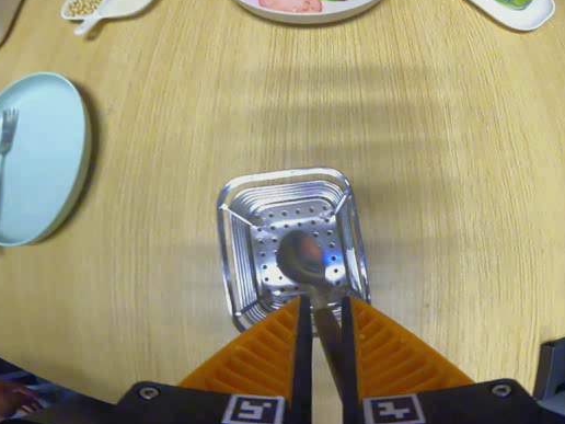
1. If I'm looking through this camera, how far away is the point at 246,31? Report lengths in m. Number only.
0.334
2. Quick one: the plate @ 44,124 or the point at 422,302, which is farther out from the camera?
plate @ 44,124
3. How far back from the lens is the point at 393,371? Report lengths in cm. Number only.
9.4
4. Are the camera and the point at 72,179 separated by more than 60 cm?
no
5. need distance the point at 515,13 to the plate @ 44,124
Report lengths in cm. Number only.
58.2
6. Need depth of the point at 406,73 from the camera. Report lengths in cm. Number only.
30.9
